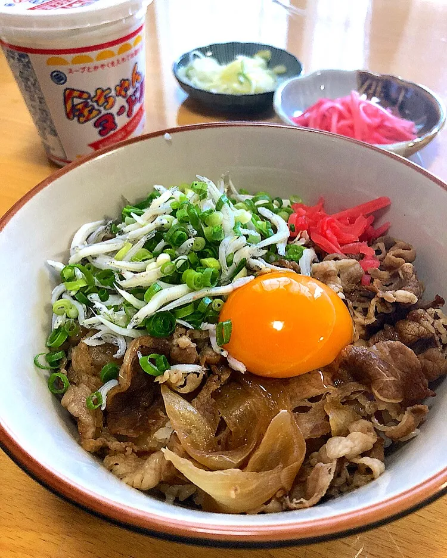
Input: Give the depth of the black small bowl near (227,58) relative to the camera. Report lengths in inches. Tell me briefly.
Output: The black small bowl near (227,58) lies at roughly 16.5 inches from the camera.
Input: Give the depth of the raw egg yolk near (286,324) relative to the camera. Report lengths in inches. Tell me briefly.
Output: The raw egg yolk near (286,324) lies at roughly 9.4 inches from the camera.
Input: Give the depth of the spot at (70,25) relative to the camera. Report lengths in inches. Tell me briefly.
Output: The spot at (70,25) lies at roughly 10.8 inches from the camera.
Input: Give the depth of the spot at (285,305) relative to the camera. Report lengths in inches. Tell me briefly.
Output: The spot at (285,305) lies at roughly 9.5 inches from the camera.
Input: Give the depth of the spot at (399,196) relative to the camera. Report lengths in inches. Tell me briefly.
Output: The spot at (399,196) lies at roughly 10.7 inches from the camera.
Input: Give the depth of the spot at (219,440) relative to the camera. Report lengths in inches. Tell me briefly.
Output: The spot at (219,440) lies at roughly 8.9 inches from the camera.
